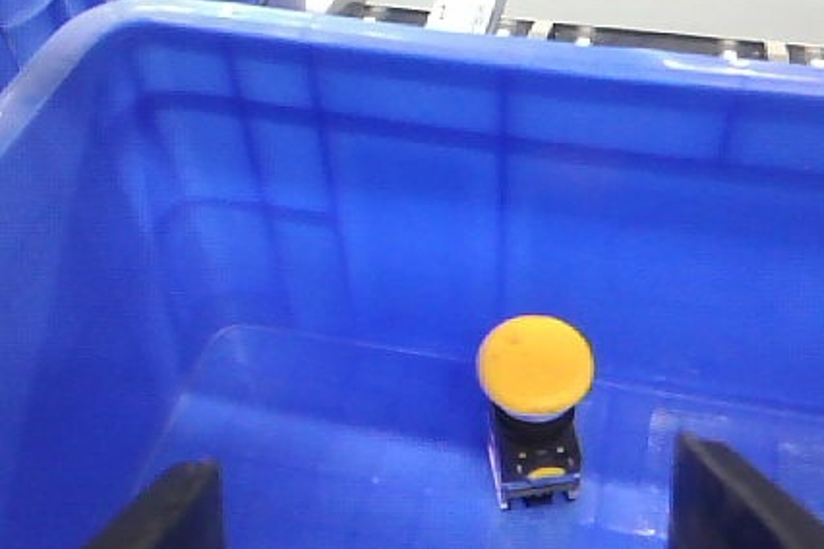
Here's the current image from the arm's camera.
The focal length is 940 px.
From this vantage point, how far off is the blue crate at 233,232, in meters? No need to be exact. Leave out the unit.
0.36
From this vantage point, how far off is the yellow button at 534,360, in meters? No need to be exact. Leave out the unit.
0.30
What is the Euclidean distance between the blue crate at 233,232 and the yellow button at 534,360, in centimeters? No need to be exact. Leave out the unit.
13
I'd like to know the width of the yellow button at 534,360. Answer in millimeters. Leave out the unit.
36
